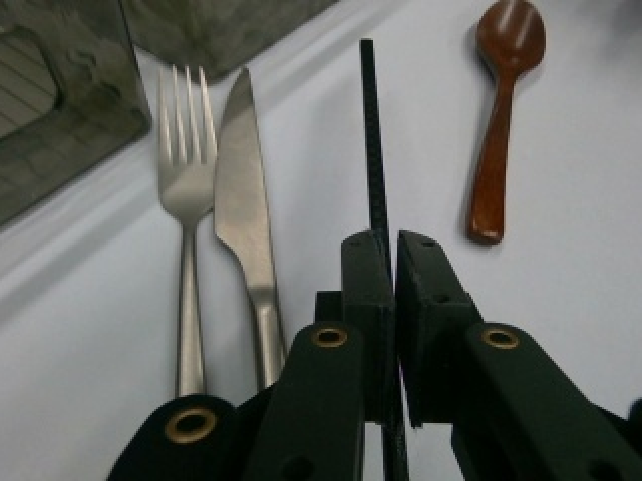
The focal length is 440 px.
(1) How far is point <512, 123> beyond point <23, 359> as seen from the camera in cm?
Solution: About 8.4 cm further away.
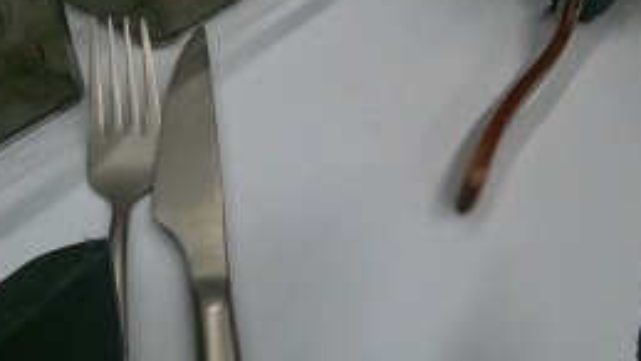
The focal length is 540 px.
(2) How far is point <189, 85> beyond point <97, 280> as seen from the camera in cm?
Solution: About 12.3 cm further away.
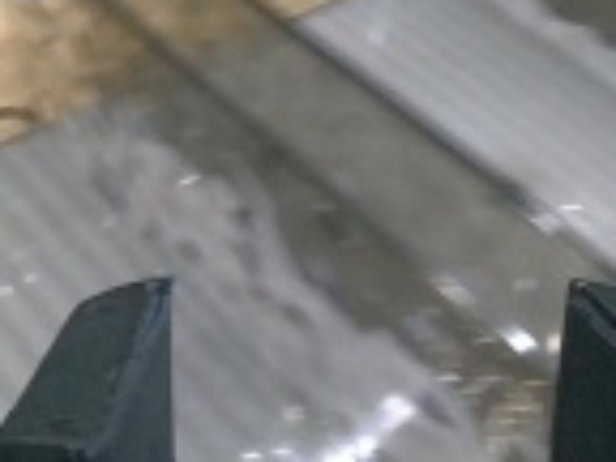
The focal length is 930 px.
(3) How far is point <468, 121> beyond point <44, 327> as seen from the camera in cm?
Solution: About 8.3 cm further away.
